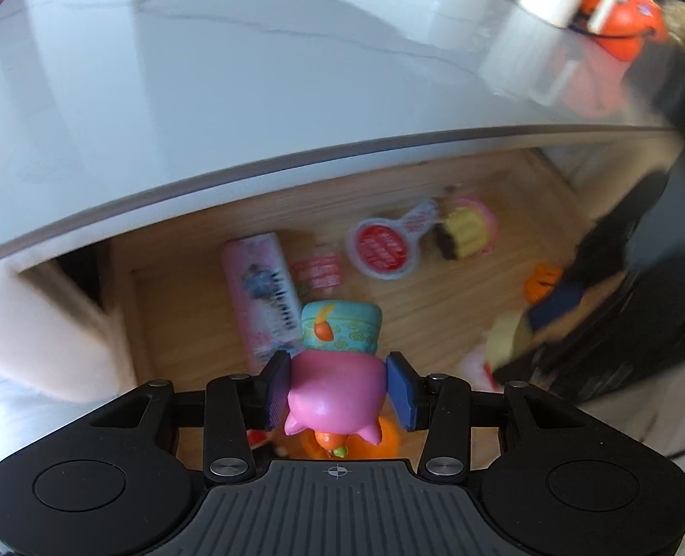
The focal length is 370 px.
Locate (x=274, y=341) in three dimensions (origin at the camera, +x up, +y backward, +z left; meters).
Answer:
(-0.042, -0.241, 0.045)

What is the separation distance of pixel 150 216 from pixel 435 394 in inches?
4.20

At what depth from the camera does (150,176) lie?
10.9cm

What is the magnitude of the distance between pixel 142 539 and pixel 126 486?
0.01 meters

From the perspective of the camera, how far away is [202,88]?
13.0 cm

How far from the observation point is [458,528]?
0.04m

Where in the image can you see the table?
(238, 72)

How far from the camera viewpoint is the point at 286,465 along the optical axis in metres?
0.06

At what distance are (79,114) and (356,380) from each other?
0.16 meters

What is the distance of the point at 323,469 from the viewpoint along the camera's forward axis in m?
0.06

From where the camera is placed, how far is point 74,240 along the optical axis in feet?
0.33

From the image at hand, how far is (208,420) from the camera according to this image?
76 mm

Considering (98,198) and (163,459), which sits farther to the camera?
(98,198)

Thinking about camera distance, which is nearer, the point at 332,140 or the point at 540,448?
the point at 540,448

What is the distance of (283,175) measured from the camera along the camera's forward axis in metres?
0.12

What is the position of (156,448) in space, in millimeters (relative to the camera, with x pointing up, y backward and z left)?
(-34, -61, 37)

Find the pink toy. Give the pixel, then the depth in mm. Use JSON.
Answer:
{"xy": [333, 397], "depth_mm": 122}

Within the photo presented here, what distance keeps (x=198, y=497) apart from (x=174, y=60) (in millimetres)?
175

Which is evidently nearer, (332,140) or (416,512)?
(416,512)
